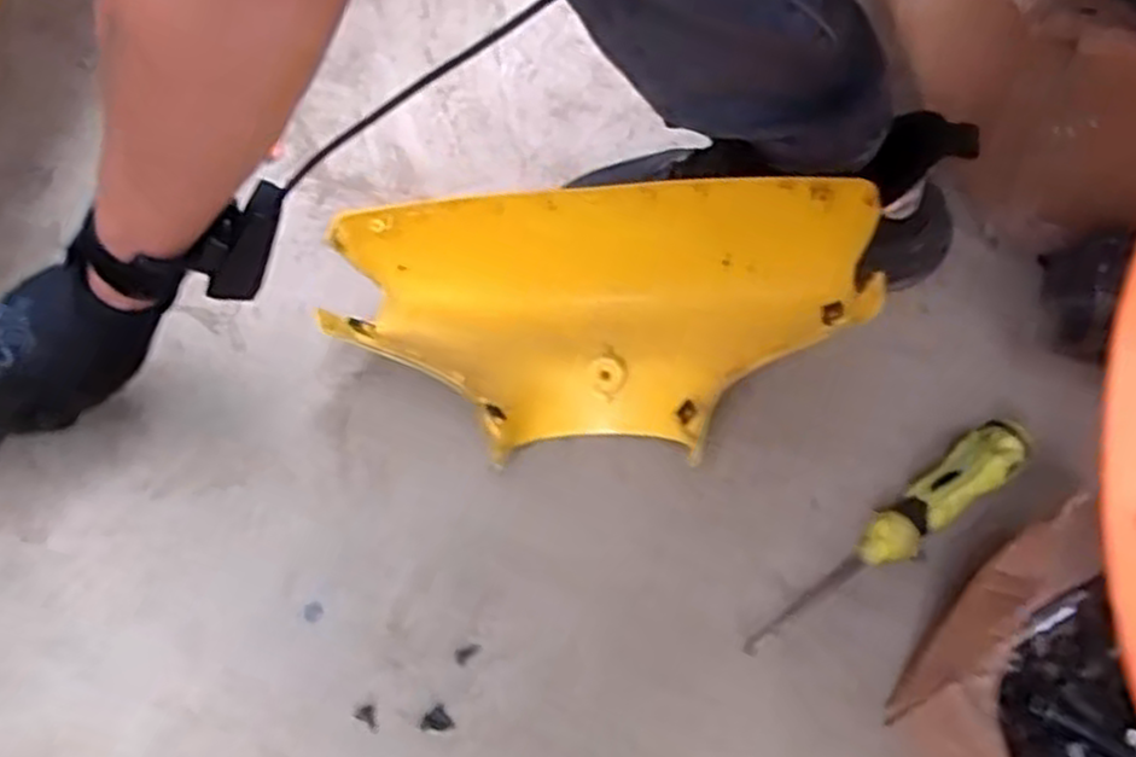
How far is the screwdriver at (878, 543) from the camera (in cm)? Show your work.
Edge pixels: (751, 655), (1012, 423)
Real size across the line of sight ≈ 19.2 cm
Apparent size = √((1012 - 751)² + (655 - 423)²) = 349 px
Focal length ≈ 880 px
Distance from the camera = focal length · real size / apparent size = 880 · 19.2 / 349 = 48.4 cm
